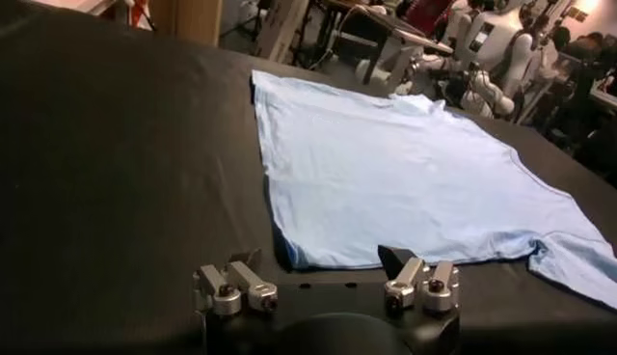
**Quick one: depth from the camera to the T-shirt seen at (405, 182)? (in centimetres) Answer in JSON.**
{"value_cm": 45.0}

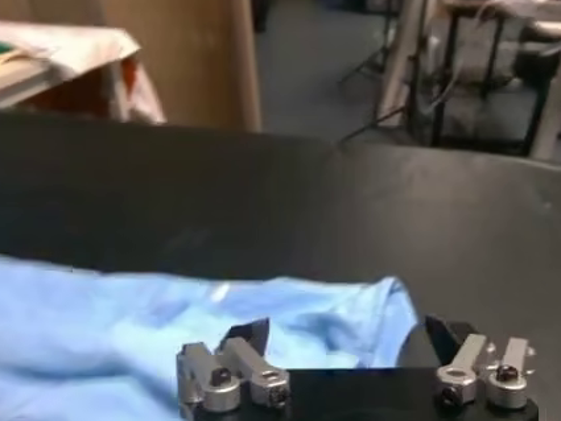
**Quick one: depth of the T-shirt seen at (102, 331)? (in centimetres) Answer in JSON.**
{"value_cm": 32.0}

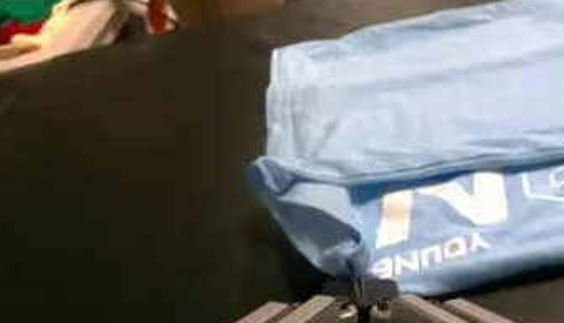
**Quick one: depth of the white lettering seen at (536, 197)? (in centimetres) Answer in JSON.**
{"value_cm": 25.6}

